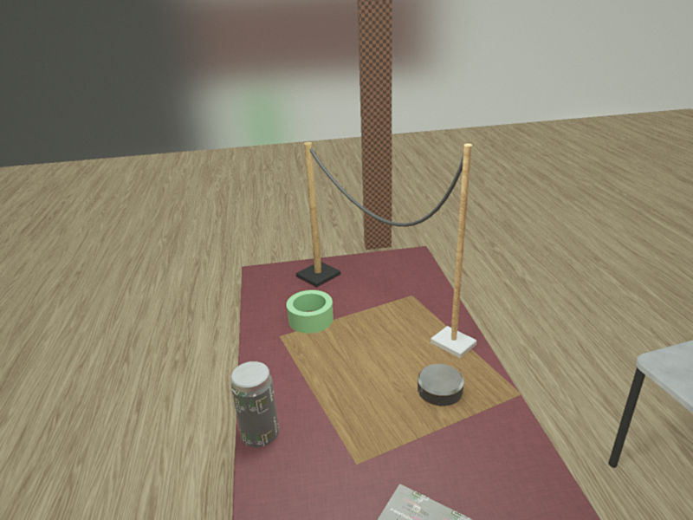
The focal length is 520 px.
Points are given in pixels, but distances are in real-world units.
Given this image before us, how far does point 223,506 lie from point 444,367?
1103mm

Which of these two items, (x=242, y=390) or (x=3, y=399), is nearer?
(x=242, y=390)

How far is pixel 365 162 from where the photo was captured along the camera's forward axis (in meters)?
2.942

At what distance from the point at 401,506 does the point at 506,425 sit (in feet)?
0.834

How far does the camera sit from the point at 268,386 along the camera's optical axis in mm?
844

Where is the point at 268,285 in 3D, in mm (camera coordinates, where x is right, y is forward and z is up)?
(-201, 1349, -66)

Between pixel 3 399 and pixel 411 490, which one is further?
pixel 3 399

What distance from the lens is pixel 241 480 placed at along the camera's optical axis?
2.735 ft

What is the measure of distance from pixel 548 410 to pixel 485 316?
0.634 metres

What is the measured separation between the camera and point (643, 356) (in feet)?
5.169

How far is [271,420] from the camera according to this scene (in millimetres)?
873

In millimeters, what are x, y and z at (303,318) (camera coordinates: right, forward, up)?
(-94, 1145, -129)

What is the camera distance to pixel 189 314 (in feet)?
8.814

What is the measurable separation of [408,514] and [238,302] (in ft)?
6.952

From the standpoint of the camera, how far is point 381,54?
8.781ft

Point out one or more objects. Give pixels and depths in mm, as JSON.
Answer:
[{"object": "can", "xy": [440, 385], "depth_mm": 953}, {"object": "jar", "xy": [255, 404], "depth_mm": 836}]

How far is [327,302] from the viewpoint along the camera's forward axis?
118.4cm

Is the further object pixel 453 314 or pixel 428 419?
pixel 453 314
